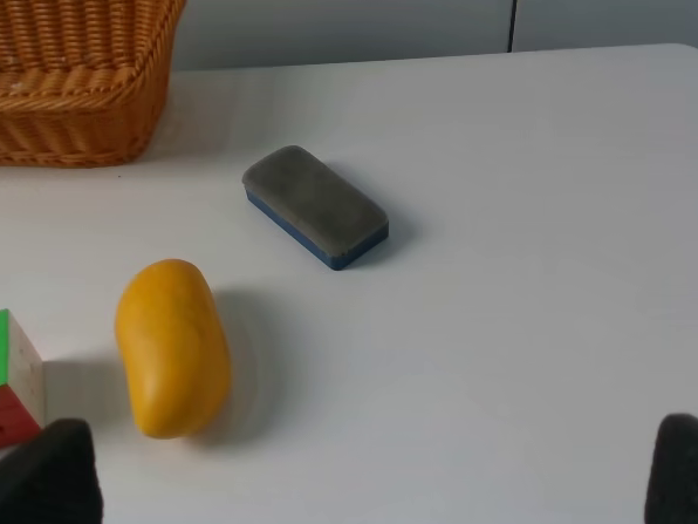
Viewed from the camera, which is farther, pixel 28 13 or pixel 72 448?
pixel 28 13

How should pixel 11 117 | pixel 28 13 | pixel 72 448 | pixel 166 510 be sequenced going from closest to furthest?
pixel 72 448, pixel 166 510, pixel 11 117, pixel 28 13

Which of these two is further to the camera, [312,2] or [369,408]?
[312,2]

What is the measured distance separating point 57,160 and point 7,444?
0.241 meters

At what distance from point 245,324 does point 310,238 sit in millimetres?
73

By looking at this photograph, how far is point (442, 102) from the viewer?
23.99 inches

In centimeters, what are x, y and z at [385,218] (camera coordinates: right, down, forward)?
(2.6, -3.0, 49.2)

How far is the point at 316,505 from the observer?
15.26 inches

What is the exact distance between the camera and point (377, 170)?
1.828ft

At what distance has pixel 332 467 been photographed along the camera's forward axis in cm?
40.1

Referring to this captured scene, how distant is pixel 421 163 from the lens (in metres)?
0.561

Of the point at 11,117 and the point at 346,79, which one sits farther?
the point at 346,79

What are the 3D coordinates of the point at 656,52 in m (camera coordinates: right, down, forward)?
(0.275, -0.188, 0.642)

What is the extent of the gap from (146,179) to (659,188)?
389mm

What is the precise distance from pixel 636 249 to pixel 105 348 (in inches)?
14.18

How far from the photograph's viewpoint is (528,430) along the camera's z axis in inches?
16.16

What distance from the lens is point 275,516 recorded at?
38.5 cm

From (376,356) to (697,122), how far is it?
0.340 m

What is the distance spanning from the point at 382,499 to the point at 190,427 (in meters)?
0.111

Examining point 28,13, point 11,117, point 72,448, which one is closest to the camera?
point 72,448

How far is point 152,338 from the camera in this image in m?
0.398

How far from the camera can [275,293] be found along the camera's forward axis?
0.482m

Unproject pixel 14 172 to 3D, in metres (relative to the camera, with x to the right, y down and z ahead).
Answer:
(-0.265, -0.071, 0.572)
